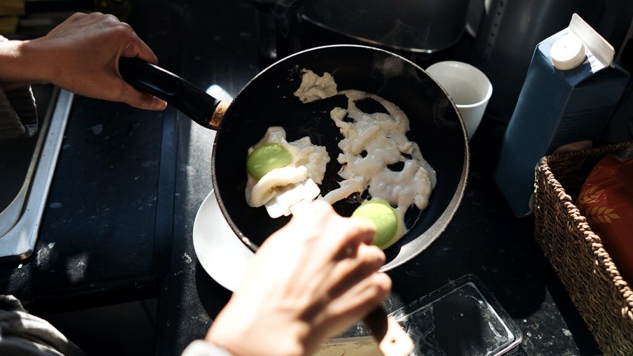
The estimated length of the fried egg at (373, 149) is 7.8 inches.
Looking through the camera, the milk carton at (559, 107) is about 27.9 inches away.
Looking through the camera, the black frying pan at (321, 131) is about 31.8 inches away.
